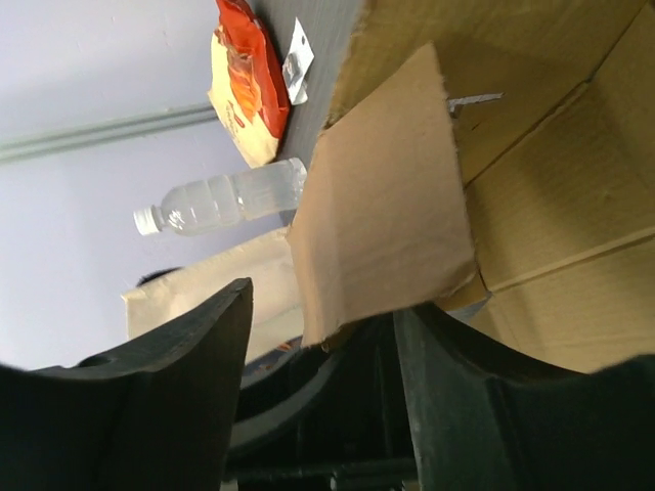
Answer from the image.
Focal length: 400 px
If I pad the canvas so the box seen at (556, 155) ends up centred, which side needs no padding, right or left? Left.
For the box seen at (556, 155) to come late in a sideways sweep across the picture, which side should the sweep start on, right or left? Left.
